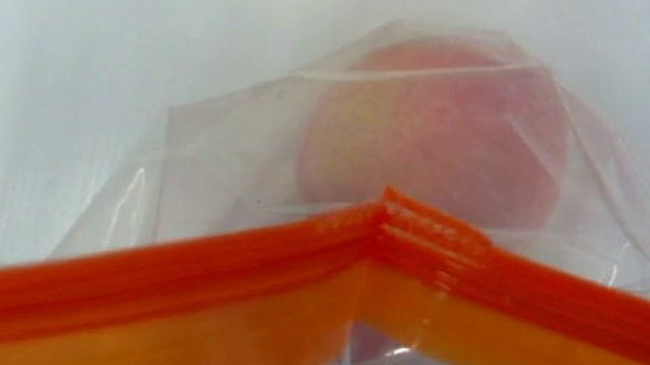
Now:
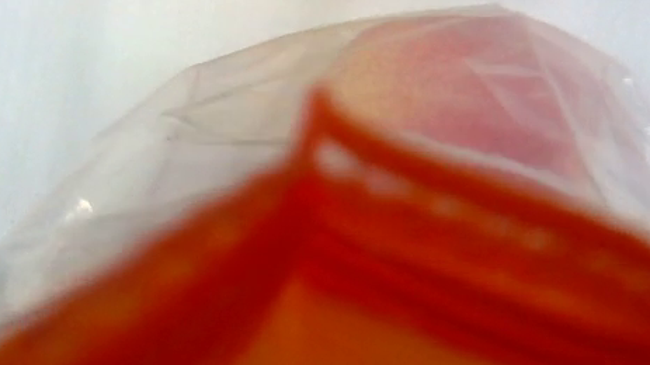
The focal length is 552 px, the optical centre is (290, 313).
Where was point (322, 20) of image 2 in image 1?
out of view
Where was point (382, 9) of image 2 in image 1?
out of view
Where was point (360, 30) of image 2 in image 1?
out of view
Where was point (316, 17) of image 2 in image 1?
out of view
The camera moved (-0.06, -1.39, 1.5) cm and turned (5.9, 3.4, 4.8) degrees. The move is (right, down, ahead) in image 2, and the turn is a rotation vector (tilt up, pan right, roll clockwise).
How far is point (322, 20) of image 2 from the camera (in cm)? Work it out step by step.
Same point in image 1: out of view, so can't triangulate
Depth ≈ 19.4 cm
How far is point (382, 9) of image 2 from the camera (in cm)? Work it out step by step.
Same point in image 1: out of view, so can't triangulate
Depth ≈ 19.0 cm
